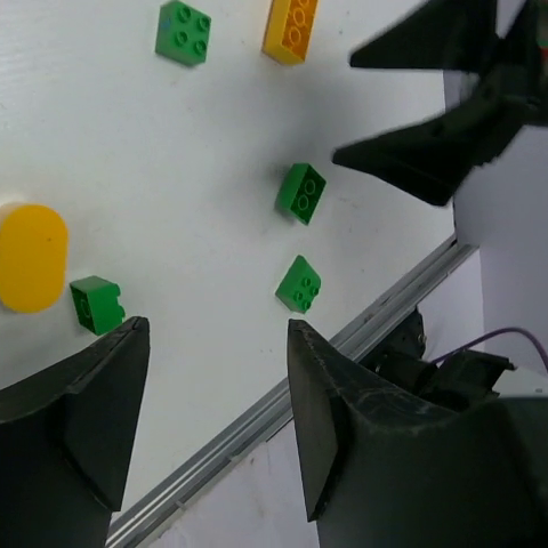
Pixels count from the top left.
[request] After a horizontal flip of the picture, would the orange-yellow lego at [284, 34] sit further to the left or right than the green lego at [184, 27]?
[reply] left
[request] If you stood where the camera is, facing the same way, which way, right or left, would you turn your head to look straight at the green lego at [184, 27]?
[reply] left
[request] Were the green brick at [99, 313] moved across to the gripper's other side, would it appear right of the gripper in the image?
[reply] yes
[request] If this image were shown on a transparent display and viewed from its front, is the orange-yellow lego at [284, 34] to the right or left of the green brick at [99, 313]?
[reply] right
